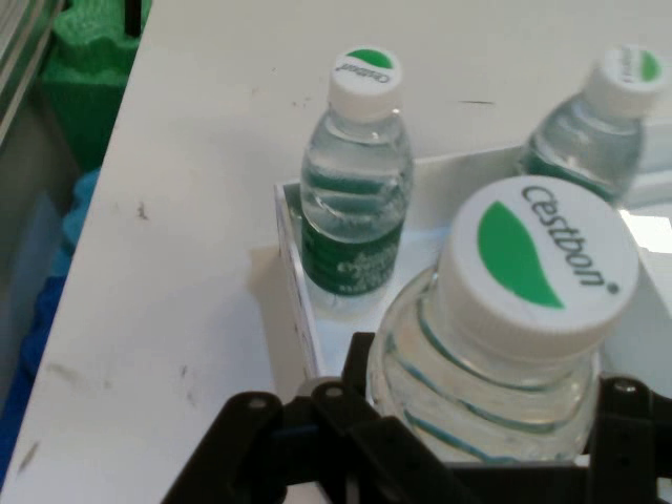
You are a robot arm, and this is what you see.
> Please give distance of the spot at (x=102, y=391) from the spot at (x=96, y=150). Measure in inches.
19.6 in.
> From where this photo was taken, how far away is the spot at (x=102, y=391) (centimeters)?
39.9 cm.
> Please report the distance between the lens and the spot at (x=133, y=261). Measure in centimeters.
45.4 cm.
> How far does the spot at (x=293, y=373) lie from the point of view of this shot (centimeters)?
40.7 cm.
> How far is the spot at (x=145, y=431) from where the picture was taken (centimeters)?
38.5 cm.
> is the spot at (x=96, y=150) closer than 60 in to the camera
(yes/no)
Yes.
